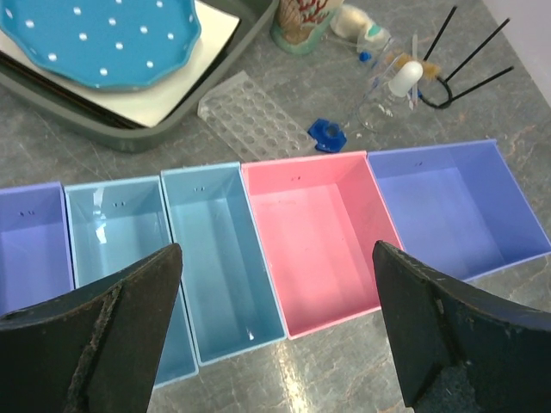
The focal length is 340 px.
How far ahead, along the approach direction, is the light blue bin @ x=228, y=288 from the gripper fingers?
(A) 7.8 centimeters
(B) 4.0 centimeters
A
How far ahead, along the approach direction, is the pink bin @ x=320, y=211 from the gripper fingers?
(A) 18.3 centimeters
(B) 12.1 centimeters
A
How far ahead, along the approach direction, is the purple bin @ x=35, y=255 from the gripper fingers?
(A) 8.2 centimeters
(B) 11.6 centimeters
A
